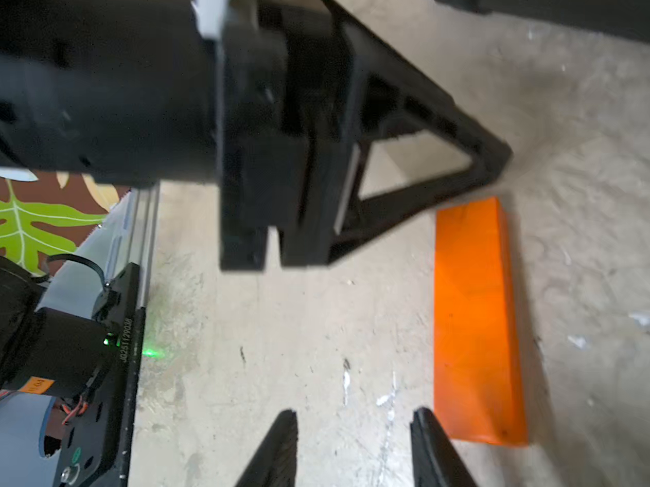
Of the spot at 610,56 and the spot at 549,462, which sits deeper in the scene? The spot at 610,56.
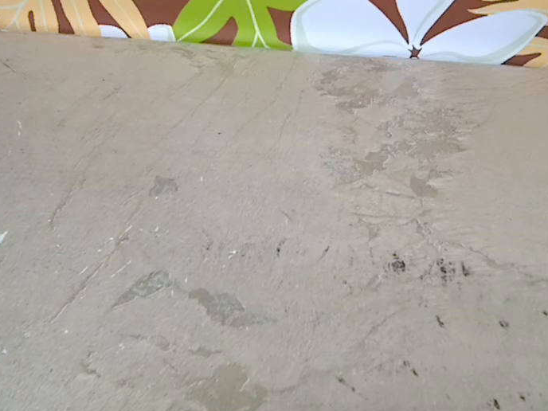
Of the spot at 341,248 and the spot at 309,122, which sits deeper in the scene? The spot at 309,122.
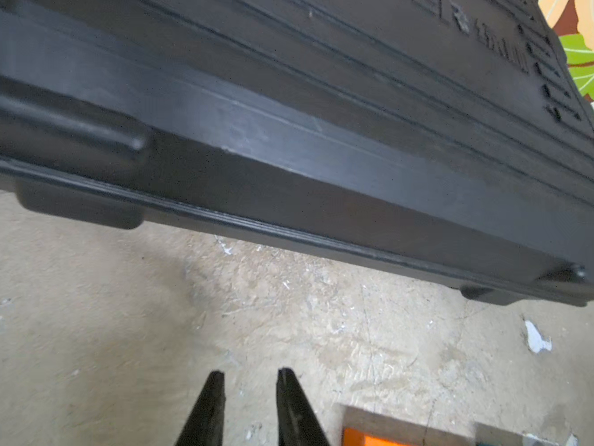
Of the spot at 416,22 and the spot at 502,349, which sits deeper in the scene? The spot at 502,349.
